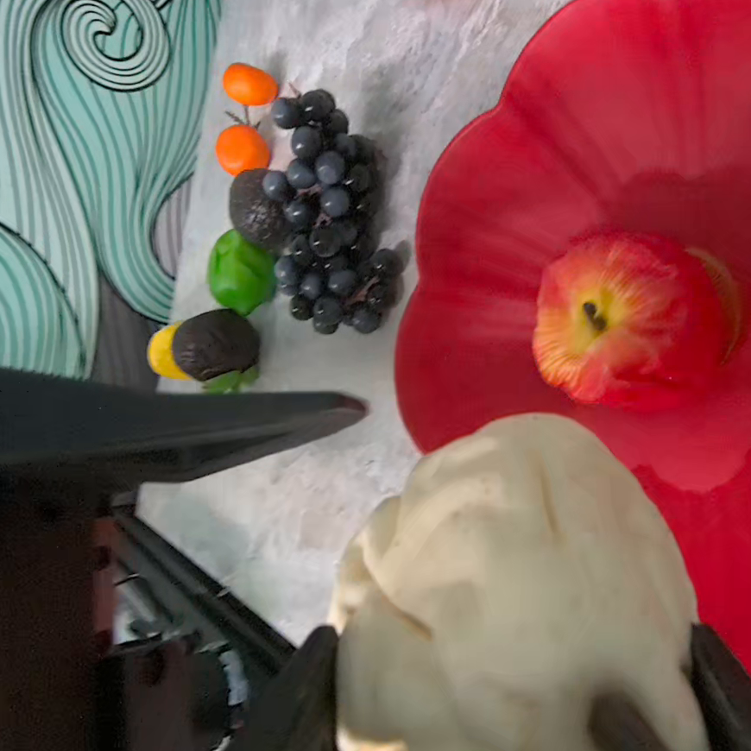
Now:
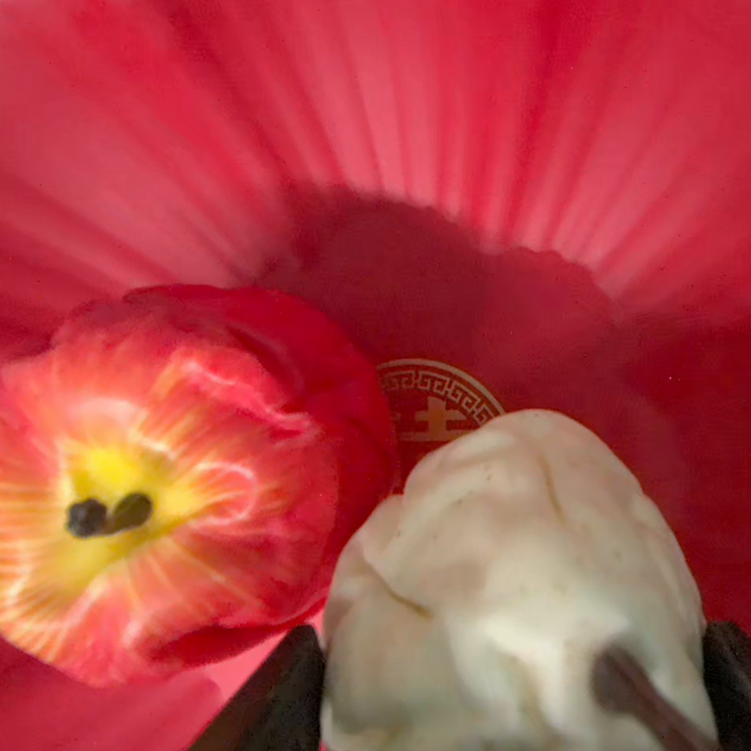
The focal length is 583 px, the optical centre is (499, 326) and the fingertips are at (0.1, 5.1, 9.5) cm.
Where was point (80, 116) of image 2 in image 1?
[501, 182]
